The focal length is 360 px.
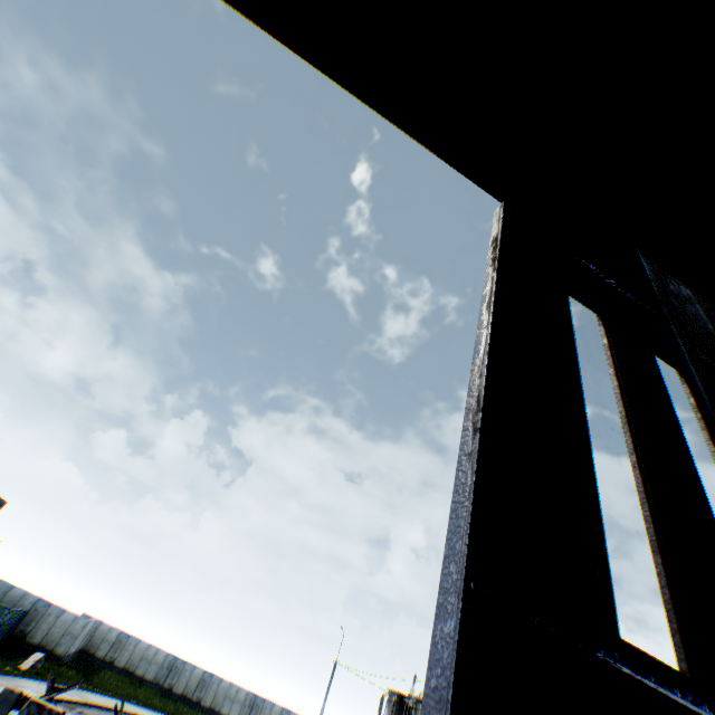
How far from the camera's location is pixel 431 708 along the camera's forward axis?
164cm

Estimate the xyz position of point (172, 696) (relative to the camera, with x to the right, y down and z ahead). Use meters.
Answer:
(-21.38, 39.21, 41.34)

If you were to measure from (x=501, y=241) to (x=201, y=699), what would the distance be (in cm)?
5984

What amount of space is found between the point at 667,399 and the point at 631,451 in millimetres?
1498

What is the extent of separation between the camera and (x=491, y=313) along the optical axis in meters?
3.58

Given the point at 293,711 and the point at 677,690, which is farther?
the point at 293,711

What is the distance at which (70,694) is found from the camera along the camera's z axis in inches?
955

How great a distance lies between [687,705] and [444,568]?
1722 millimetres

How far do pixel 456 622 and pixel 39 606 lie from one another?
47.3 meters

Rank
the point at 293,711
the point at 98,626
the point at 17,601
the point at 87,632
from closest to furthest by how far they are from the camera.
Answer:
the point at 17,601, the point at 87,632, the point at 98,626, the point at 293,711

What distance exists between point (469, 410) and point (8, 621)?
143 feet

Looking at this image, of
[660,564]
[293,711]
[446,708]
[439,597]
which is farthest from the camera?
[293,711]

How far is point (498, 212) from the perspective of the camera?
18.0 feet

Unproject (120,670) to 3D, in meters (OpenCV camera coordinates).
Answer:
(-26.98, 35.61, 40.62)

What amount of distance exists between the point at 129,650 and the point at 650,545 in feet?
192

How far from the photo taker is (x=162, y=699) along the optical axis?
116ft

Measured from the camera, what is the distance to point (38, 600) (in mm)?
32438

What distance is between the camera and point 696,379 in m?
3.41

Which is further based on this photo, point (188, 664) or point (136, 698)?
point (188, 664)

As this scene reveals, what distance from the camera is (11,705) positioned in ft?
56.7

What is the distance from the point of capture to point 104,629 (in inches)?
1649

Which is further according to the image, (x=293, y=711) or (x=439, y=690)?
(x=293, y=711)

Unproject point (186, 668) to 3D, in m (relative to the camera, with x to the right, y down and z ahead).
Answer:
(-20.67, 37.51, 43.09)
